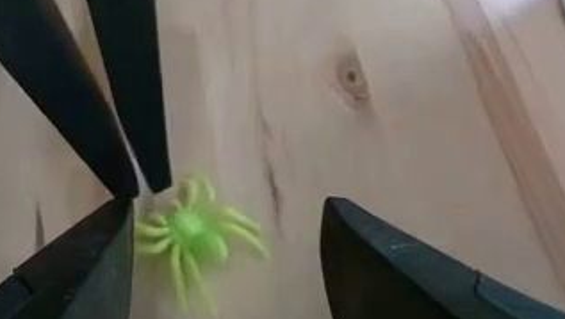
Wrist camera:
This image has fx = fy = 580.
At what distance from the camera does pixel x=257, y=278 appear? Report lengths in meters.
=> 0.131 m
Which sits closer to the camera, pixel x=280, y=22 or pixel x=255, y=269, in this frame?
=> pixel x=255, y=269
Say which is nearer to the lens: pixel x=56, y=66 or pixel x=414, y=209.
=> pixel x=56, y=66
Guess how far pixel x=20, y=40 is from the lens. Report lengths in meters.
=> 0.085 m
